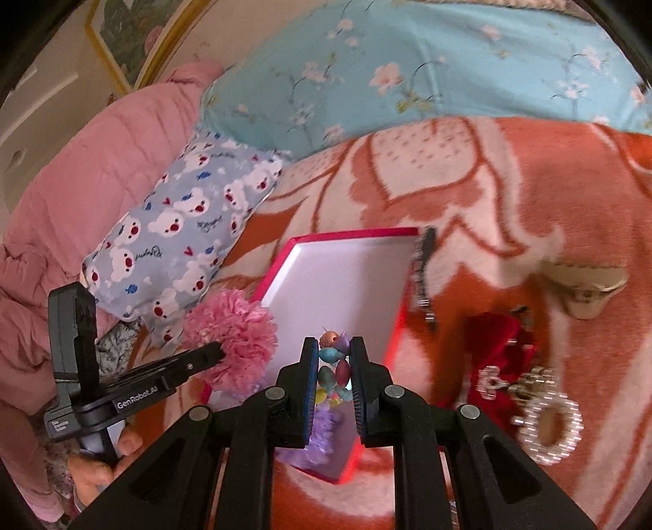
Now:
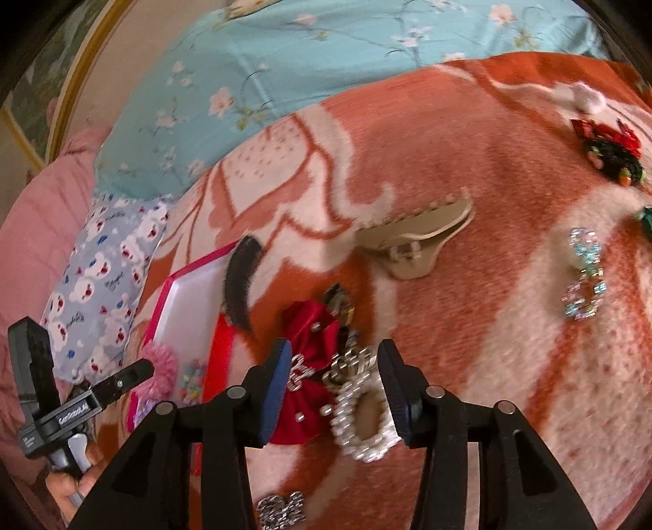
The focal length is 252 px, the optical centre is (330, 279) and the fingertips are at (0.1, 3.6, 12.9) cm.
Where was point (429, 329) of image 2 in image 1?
[592, 363]
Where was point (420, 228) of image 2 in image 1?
[601, 281]
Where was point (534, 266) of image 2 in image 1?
out of view
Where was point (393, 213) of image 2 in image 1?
[563, 255]
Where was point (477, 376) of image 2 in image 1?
[617, 404]
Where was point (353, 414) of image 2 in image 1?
[538, 426]
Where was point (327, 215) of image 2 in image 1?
[500, 232]
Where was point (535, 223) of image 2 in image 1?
out of view
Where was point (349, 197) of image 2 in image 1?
[521, 224]
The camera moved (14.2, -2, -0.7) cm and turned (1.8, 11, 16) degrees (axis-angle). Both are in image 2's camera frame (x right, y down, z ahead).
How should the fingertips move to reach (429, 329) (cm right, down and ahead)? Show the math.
Same point in image 1: (592, 363)
Lens distortion: too large to triangulate
Depth by eye: about 16.0 cm
Right of the camera: about 6.7 cm
Down from the camera: about 3.4 cm
Offset = (right, down, depth) - fingertips = (6.7, 3.4, 16.0) - (0.1, 3.6, 12.9) = (6.6, -0.2, 3.1) cm
Between the fingers? no
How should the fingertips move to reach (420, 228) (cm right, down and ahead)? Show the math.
Same point in image 1: (601, 281)
Lens distortion: too large to triangulate
Depth by eye: about 17.5 cm
Right of the camera: about 6.6 cm
Down from the camera: about -3.8 cm
Offset = (right, down, depth) - fingertips = (6.6, -3.8, 17.5) - (0.1, 3.6, 12.9) = (6.5, -7.4, 4.6) cm
Between the fingers? no
